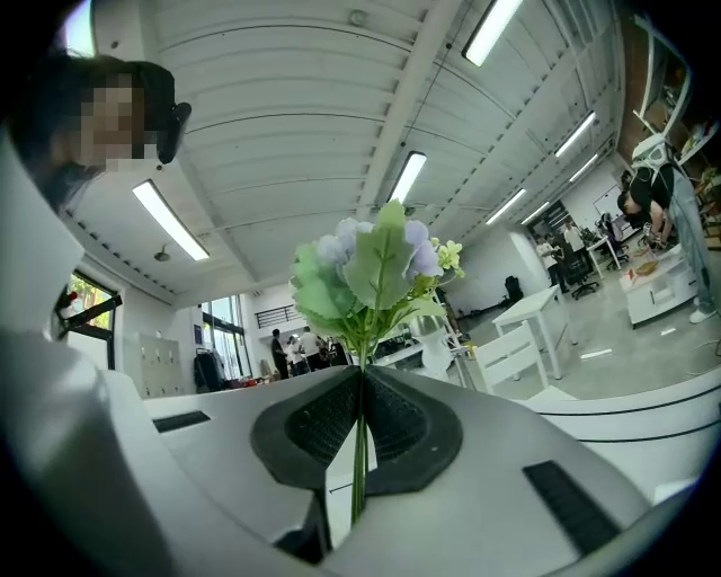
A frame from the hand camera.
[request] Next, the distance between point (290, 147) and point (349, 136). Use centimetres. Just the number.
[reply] 58.8
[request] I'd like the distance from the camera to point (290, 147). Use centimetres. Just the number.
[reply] 128.1
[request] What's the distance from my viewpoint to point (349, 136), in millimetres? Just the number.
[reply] 1386
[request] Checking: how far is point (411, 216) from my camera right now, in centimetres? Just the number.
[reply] 311.7
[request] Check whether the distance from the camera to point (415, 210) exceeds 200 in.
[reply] no
